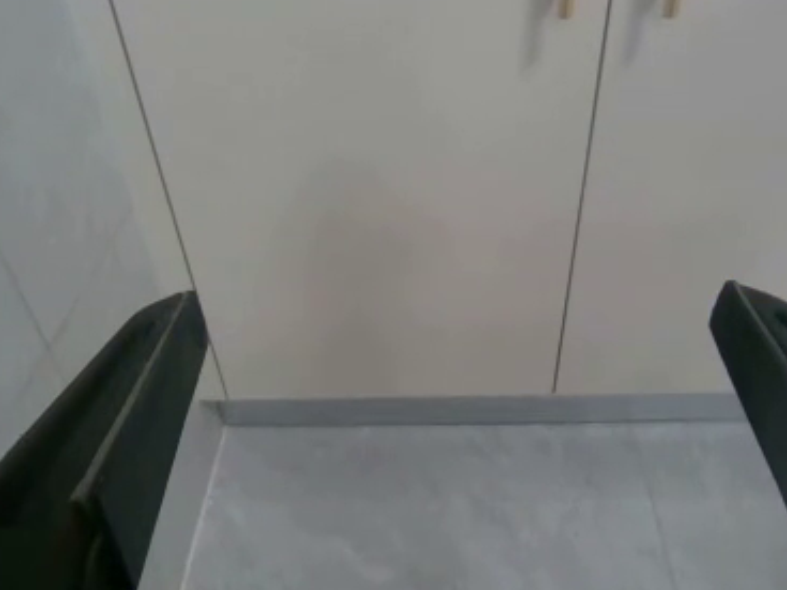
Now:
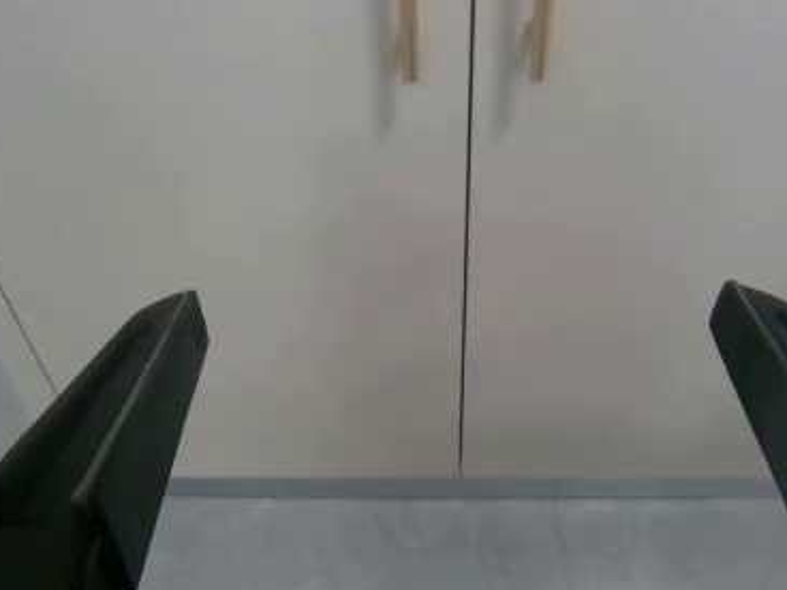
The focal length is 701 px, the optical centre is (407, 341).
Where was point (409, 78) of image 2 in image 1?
[561, 15]
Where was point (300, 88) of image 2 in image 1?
[466, 26]
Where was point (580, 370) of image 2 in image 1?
[672, 287]
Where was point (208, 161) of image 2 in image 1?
[377, 92]
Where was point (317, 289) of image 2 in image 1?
[453, 211]
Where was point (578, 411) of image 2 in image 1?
[666, 328]
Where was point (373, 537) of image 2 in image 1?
[468, 458]
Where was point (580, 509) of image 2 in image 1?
[653, 432]
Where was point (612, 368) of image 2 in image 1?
[700, 285]
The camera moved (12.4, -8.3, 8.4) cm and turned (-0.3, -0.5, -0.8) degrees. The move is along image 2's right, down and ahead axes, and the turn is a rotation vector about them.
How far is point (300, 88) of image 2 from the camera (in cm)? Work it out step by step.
Match in image 1: (466, 26)
Lens distortion: small
With the camera's turn undone = (466, 26) rotated by (0.3, 0.5, 0.8) degrees = (477, 22)
Parallax in x = 477 − 300 = 177 px
Pixels from centre = 477 − 407 = 70 px
Depth = (focal length × move right − pixels from centre × move ahead) / parallax = (701 × 12.4 − 70 × 8.4) / 177 = (8692.4 − 588) / 177 = 8104.4 / 177 = 45.8 cm
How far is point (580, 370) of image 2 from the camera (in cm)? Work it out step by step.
Match in image 1: (672, 287)
Lens distortion: small
With the camera's turn undone = (672, 287) rotated by (0.3, 0.5, 0.8) degrees = (680, 287)
Parallax in x = 680 − 580 = 100 px
Pixels from centre = 680 − 407 = 273 px
Depth = (focal length × move right − pixels from centre × move ahead) / parallax = (701 × 12.4 − 273 × 8.4) / 100 = (8692.4 − 2293.2) / 100 = 6399.2 / 100 = 64.0 cm
